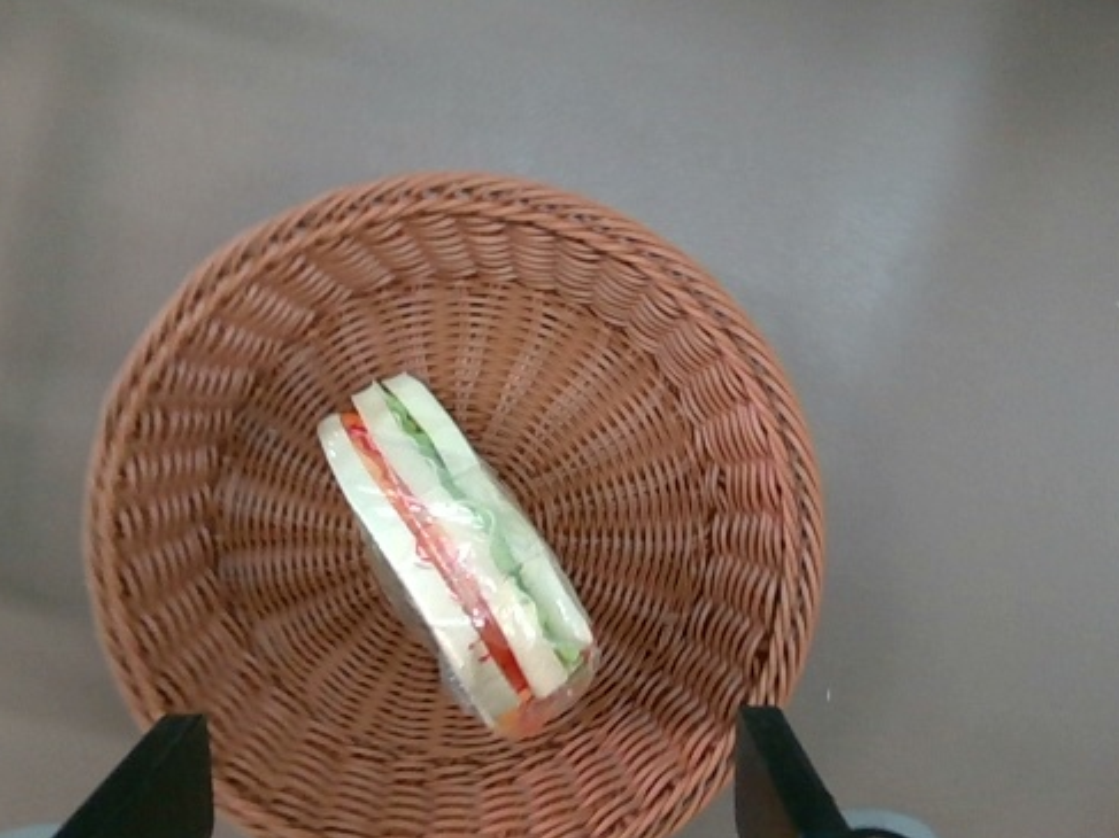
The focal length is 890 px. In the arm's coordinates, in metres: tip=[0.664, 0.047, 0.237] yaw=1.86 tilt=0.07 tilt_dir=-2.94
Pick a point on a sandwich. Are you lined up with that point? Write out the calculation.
Sandwich: pixel (458, 552)
Where the gripper would land: (495, 494)
Gap right in the image ≈ -0.012 m
Gap up in the image ≈ -0.017 m
Image right, in the arm's axes = (cos(yaw), sin(yaw)) = (cos(1.86), sin(1.86)) = (-0.285, 0.958)
Image up, in the arm's axes = (-sin(yaw), cos(yaw)) = (-0.958, -0.285)
Move = gap right × image right + gap up × image up = -0.012 × (-0.285, 0.958) + (-0.017) × (-0.958, -0.285) = (0.020, -0.007) m
New position = tip + move = (0.664, 0.047) + (0.020, -0.007) = (0.684, 0.040) m
Length of the move = √(0.020² + (-0.007)²) = 0.021 m
Lined up (within 0.02 m)? 0.021 ≥ 0.02, so no
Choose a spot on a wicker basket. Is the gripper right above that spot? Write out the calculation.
Wicker basket: pixel (230, 520)
Where the gripper would land: (495, 494)
Gap right in the image ≈ -0.121 m
Gap up in the image ≈ -0.025 m
Image right, in the arm's axes = (cos(yaw), sin(yaw)) = (cos(1.86), sin(1.86)) = (-0.285, 0.958)
Image up, in the arm's axes = (-sin(yaw), cos(yaw)) = (-0.958, -0.285)
Move = gap right × image right + gap up × image up = -0.121 × (-0.285, 0.958) + (-0.025) × (-0.958, -0.285) = (0.058, -0.109) m
New position = tip + move = (0.664, 0.047) + (0.058, -0.109) = (0.722, -0.062) m
Length of the move = √(0.058² + (-0.109)²) = 0.123 m
Lined up (within 0.02 m)? 0.123 ≥ 0.02, so no
